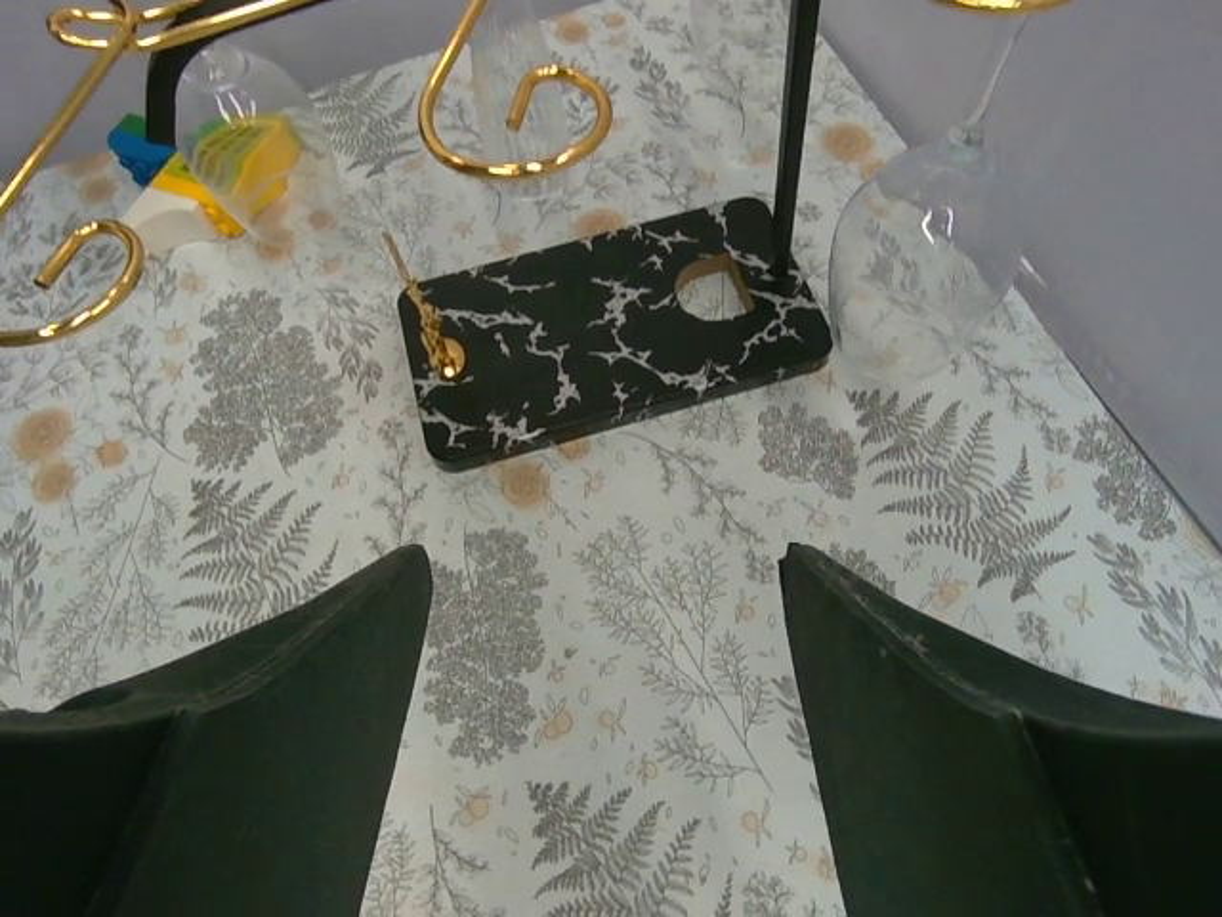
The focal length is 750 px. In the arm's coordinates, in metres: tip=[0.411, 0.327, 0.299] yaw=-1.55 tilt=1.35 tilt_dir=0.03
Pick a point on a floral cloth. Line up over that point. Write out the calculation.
Floral cloth: at (214, 457)
Where the gripper would land: (632, 744)
Gap right in the image ≈ -0.268 m
Gap up in the image ≈ 0.176 m
Image right, in the arm's axes = (cos(yaw), sin(yaw)) = (cos(-1.55), sin(-1.55)) = (0.021, -1.000)
Image up, in the arm's axes = (-sin(yaw), cos(yaw)) = (1.000, 0.021)
Move = gap right · image right + gap up · image up = -0.268 · (0.021, -1.000) + 0.176 · (1.000, 0.021) = (0.170, 0.272) m
Target = tip + move = (0.411, 0.327) + (0.170, 0.272) = (0.581, 0.599) m
Length of the move = √(0.170² + 0.272²) = 0.321 m
Lined up before moving (within 0.02 m)? 0.321 ≥ 0.02, so no
